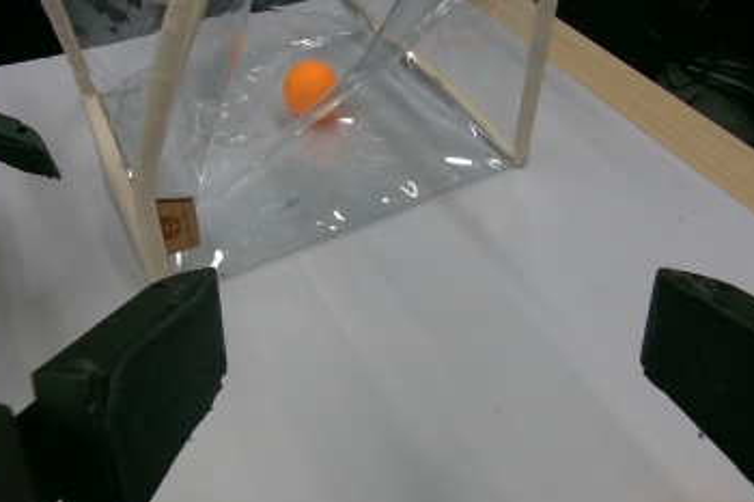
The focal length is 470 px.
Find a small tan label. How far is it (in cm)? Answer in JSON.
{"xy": [175, 227], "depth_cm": 23.2}
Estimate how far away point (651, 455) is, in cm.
21.6
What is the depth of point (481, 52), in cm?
40.7
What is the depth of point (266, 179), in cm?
30.7
